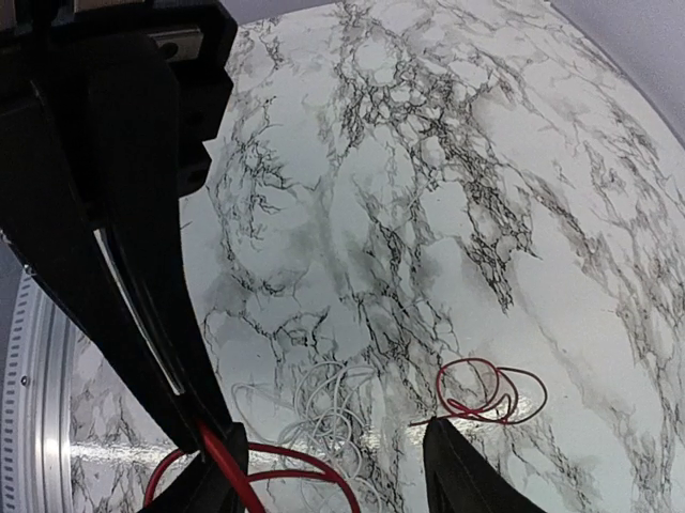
Prompt: Find the distance between pixel 478,347 and pixel 161,18. Give it in inches.
Response: 10.1 inches

Prompt: i need the depth for pixel 37,295
Give it in inches.
Response: 12.9 inches

Prompt: Tell me whether pixel 632,222 is closer to the camera than pixel 161,18.
Response: nope

Prompt: What is the depth value of pixel 172,263 (inches)?
Response: 2.6 inches

Prompt: Estimate, in the real 3D scene, the distance from pixel 172,263 to pixel 37,295. Give it in inches.
Response: 16.0 inches

Prompt: Please tell me the depth of pixel 214,168 as seen from the camera. Give it in inches.
Response: 14.3 inches

Prompt: From where the camera sits, does pixel 478,347 lie nearer than pixel 362,260?
Response: yep

Prompt: Please give distance of pixel 214,168 from pixel 632,222. Give it in inches.
Response: 16.4 inches

